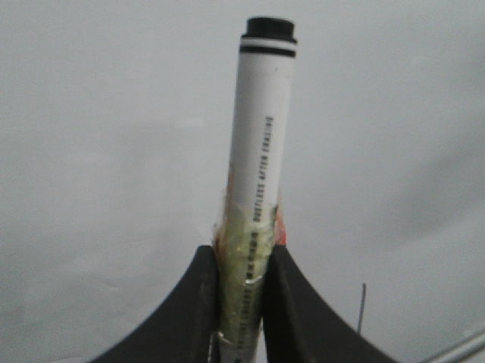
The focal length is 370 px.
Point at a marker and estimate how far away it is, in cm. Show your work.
Location: (245, 237)
Opposite edges: (227, 187), (277, 194)
Apparent span = sqrt((277 - 227)**2 + (194 - 187)**2) = 50 px
Actual span ~ 1.3 cm
Depth = focal length * actual span / apparent span = 370 * 1.3 / 50 = 9.6 cm
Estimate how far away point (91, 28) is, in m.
0.162
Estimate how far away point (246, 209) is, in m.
0.098
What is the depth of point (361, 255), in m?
0.275
